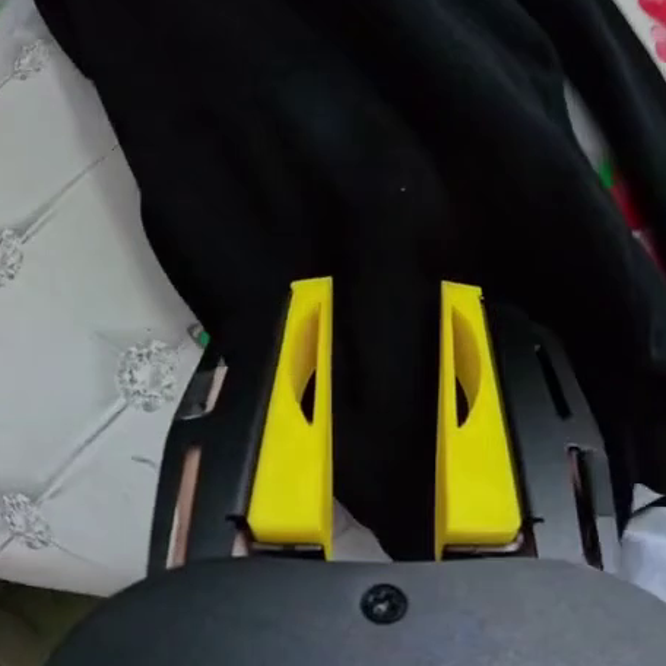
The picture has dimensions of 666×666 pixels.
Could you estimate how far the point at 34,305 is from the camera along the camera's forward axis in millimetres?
215

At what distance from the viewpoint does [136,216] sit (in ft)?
0.72

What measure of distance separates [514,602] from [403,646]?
0.02 m

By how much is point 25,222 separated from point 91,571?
0.22m

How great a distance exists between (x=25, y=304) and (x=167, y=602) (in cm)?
23.7

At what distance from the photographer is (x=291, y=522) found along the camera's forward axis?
2.67 inches

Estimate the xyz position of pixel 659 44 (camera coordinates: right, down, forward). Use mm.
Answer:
(292, -259, 234)

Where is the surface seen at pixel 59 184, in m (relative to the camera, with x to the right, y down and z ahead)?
(-0.177, -0.087, 0.220)

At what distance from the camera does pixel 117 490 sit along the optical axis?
206 millimetres

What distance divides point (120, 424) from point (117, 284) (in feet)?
0.25

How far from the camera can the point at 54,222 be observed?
0.22 m

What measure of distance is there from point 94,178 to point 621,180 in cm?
34.2

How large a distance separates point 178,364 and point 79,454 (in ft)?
0.27

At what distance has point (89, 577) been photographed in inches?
8.28

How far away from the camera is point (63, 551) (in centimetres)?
20.6

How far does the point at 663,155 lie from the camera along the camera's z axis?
19.6 centimetres

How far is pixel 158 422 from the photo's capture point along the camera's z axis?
210mm

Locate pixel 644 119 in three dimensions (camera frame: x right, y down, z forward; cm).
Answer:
(20.5, -13.9, 19.6)
